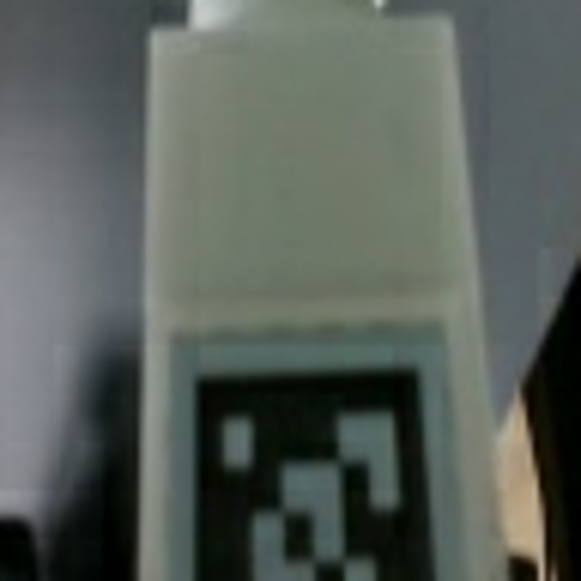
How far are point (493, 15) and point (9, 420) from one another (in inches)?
9.31

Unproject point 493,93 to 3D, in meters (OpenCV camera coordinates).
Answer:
(0.073, -0.040, 0.348)

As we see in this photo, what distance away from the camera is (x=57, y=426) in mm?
434

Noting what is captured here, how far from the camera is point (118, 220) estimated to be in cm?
36.3

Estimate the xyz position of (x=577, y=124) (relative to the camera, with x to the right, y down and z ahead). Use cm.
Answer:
(10.8, -3.5, 36.3)

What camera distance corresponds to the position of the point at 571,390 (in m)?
1.008

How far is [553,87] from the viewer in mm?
351

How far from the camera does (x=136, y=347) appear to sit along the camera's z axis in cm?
40.9

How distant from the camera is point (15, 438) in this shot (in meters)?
0.436

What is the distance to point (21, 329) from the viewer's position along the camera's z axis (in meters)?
0.392

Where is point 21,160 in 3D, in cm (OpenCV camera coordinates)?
(-9.6, -2.6, 33.8)

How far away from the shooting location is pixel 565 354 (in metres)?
1.024

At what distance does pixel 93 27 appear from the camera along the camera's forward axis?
12.16 inches
